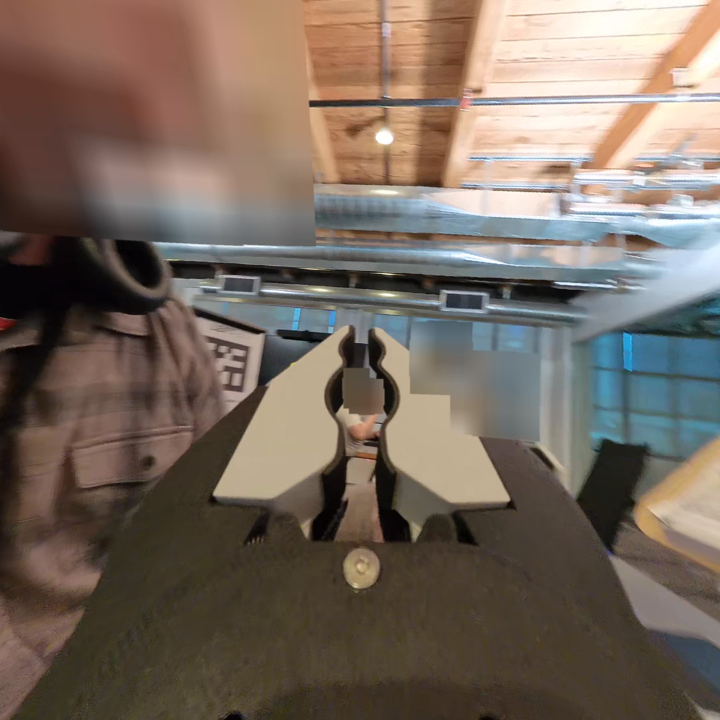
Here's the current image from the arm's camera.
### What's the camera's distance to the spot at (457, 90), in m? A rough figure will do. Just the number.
2.33

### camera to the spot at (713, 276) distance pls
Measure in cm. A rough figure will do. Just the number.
272

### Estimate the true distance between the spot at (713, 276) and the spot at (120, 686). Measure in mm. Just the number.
4264

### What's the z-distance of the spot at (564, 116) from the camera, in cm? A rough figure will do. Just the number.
241

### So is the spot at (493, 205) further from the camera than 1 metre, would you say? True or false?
True.

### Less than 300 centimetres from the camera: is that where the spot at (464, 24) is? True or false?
True.

